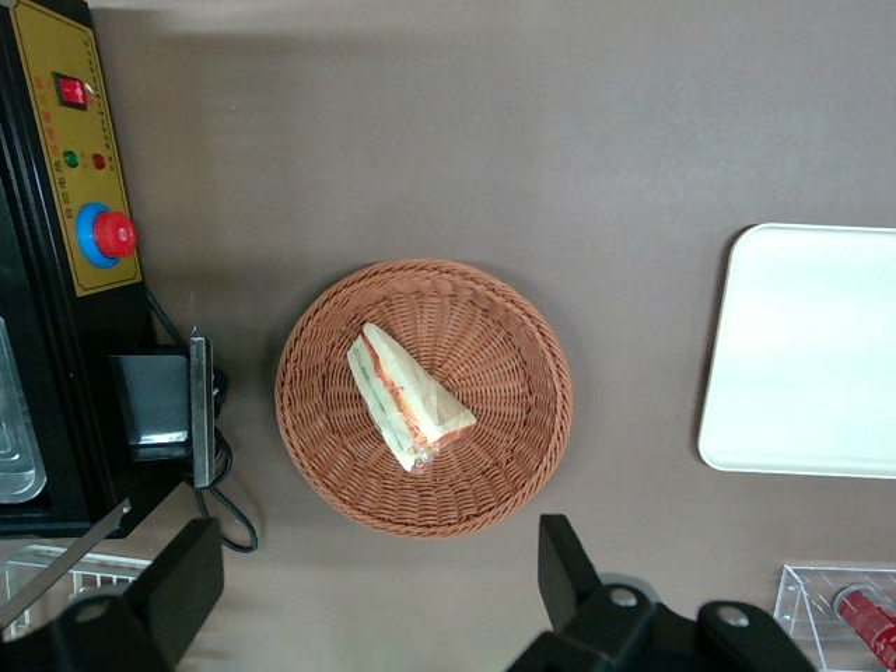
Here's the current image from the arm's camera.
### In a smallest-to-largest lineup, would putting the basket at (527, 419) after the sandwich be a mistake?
no

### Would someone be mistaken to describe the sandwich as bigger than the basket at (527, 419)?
yes

